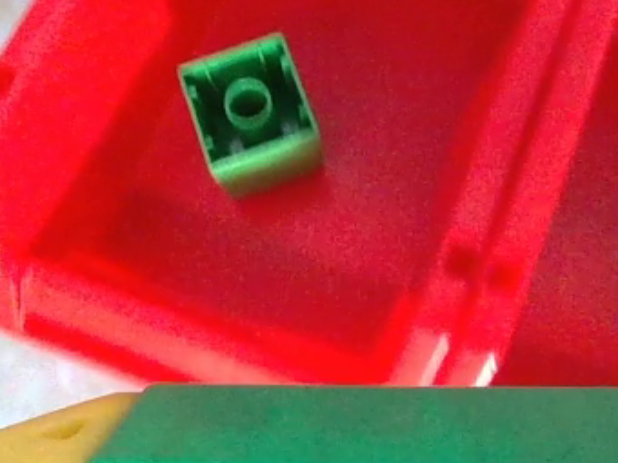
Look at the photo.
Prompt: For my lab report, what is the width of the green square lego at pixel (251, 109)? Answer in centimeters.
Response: About 3 centimeters.

